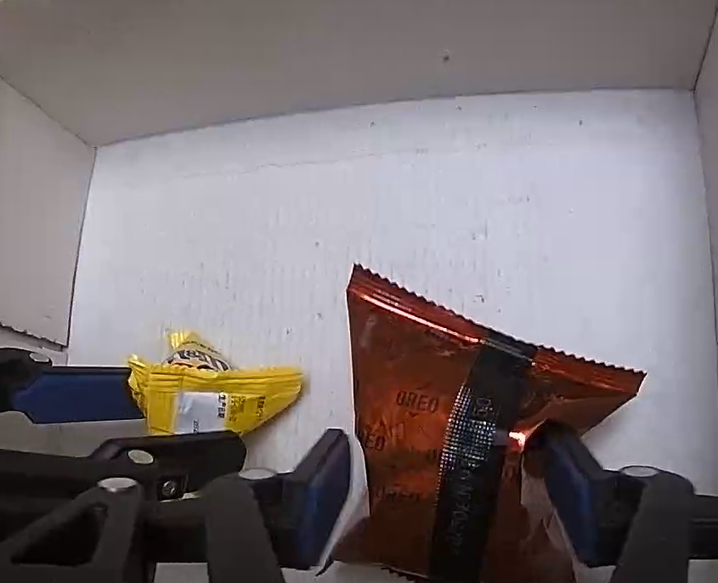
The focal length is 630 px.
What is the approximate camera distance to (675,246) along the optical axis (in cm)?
20.2

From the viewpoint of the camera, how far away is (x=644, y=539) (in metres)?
0.07

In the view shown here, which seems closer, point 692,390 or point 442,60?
point 692,390

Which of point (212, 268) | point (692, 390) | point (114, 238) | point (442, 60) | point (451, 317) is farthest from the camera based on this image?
point (114, 238)

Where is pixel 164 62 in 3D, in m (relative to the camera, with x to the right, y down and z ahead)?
(-0.077, -0.087, 0.226)

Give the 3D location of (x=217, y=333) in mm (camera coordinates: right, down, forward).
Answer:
(-57, 16, 249)

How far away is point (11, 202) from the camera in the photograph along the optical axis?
24.1 cm

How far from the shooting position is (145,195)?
0.28 metres

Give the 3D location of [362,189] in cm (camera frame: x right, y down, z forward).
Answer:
(0.1, -3.9, 24.3)

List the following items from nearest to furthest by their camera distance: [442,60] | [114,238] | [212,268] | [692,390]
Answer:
1. [692,390]
2. [442,60]
3. [212,268]
4. [114,238]

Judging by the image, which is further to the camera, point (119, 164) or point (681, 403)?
point (119, 164)

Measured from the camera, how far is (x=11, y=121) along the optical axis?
0.24 metres

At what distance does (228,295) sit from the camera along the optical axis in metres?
0.25

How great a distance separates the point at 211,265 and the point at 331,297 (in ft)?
0.18

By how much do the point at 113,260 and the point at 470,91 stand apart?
17.1 cm

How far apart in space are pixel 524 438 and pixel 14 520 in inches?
4.67

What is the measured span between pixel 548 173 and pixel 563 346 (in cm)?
6.4

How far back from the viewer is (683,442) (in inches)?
7.38

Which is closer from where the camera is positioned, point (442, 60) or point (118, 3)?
point (118, 3)

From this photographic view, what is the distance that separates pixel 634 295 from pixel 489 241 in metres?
0.06

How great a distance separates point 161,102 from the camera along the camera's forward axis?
0.25 metres

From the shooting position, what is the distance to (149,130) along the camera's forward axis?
10.90 inches

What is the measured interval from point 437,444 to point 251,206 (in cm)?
13.9
